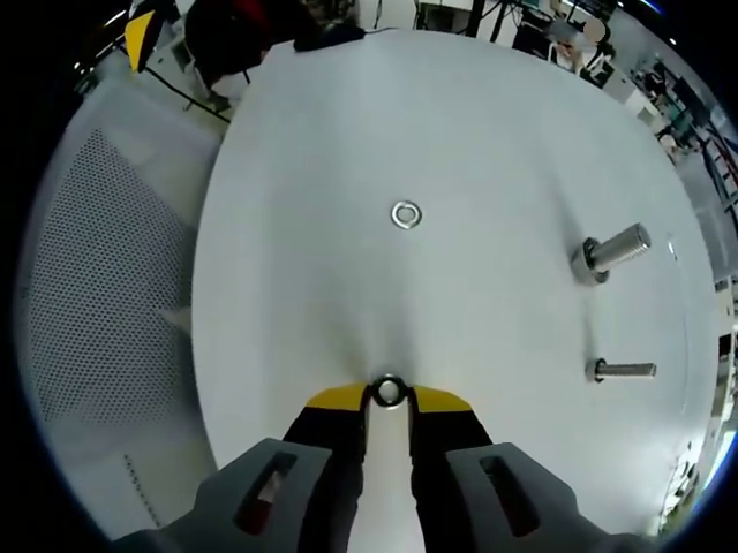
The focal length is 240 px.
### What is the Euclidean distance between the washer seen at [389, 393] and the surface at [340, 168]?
145 millimetres

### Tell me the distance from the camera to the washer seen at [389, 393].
119 millimetres

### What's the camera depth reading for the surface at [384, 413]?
117 millimetres

